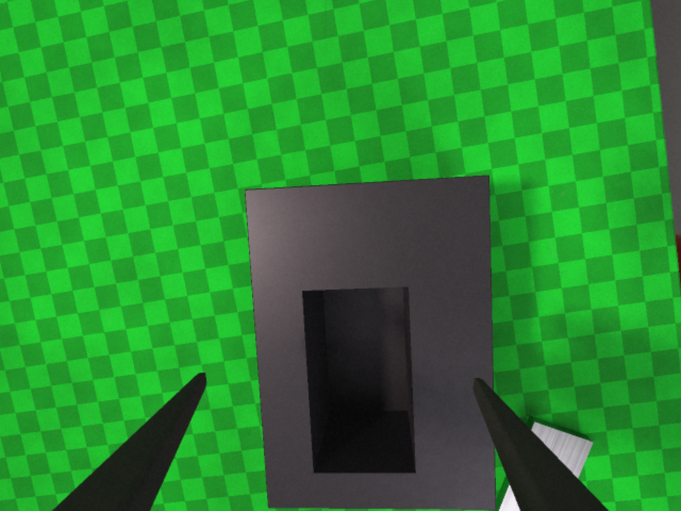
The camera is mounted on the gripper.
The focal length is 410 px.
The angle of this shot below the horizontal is 82 degrees.
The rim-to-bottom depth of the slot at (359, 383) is 2 inches.
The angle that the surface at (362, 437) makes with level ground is 90 degrees.
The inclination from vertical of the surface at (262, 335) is 89 degrees.
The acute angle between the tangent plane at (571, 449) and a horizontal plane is 0 degrees.
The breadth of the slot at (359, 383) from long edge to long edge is 2 inches.
